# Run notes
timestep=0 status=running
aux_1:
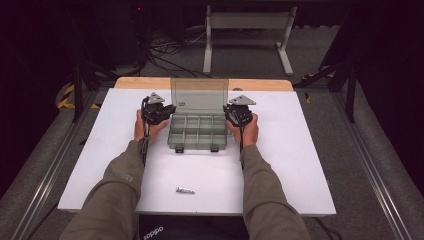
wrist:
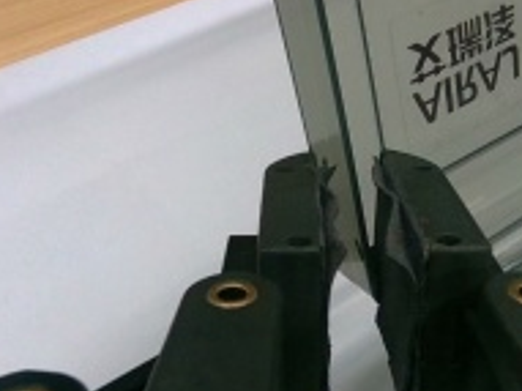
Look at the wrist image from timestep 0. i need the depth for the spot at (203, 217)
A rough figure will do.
164 mm

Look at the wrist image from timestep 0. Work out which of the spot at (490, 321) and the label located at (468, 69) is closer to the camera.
the spot at (490, 321)

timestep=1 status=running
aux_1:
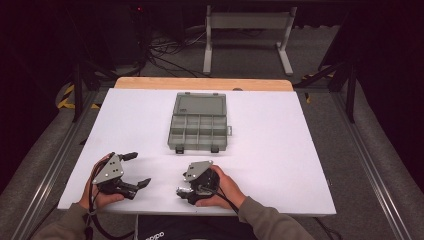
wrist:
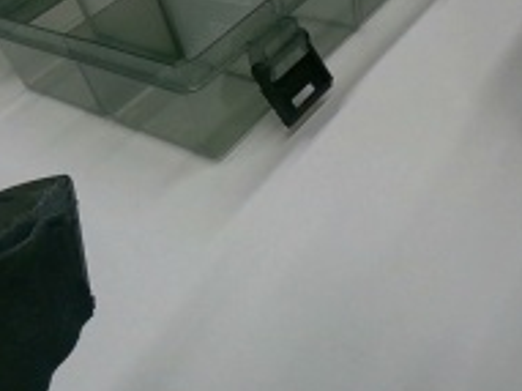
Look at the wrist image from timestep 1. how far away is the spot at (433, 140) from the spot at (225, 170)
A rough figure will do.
74 mm

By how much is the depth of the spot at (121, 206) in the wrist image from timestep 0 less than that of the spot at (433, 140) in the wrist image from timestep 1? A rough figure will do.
36 mm

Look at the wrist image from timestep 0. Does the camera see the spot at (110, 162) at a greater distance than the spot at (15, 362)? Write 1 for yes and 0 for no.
1

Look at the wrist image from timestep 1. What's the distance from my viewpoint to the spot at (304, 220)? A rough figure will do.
190 mm

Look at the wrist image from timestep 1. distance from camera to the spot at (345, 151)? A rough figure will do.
210 mm

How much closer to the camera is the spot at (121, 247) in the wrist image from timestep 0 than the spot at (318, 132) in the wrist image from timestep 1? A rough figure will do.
62 mm

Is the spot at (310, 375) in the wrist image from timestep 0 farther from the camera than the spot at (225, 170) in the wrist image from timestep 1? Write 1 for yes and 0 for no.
0

